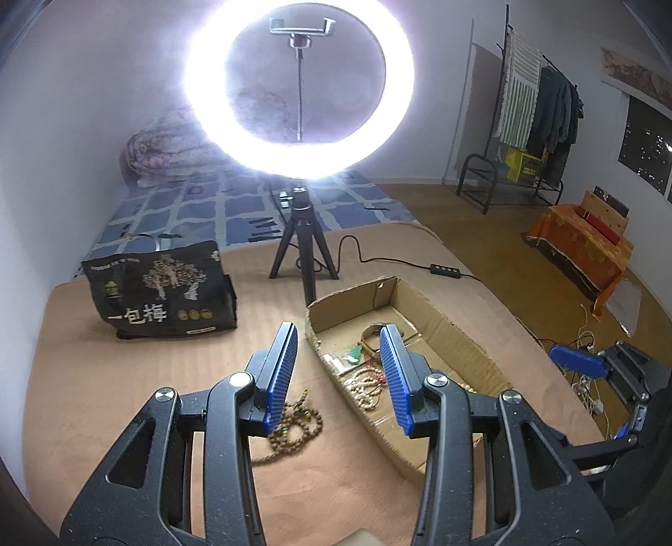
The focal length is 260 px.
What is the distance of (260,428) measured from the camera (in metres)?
0.065

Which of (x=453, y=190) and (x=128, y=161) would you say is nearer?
(x=128, y=161)

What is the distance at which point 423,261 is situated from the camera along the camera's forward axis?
553 millimetres

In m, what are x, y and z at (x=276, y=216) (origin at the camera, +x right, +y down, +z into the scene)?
(-0.165, -0.135, 0.689)

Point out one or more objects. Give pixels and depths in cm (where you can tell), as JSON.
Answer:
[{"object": "plain white wall", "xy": [96, 84]}, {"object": "black tripod", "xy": [303, 252], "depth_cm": 36.9}]

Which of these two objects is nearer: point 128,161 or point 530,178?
point 128,161

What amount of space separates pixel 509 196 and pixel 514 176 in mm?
462

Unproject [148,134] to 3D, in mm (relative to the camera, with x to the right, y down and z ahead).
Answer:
(-723, -503, 704)

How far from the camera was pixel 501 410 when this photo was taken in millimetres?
60

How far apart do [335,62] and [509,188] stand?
2.764 m

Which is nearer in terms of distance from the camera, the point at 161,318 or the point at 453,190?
the point at 161,318

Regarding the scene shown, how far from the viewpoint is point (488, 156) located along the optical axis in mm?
1862

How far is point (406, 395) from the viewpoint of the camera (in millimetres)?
73

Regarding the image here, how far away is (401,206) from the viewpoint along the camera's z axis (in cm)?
79.7

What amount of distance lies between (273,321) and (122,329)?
26.1 cm

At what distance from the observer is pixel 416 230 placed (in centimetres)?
66.3

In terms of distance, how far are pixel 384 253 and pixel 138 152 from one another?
3.244 feet

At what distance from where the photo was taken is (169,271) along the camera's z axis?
0.962ft
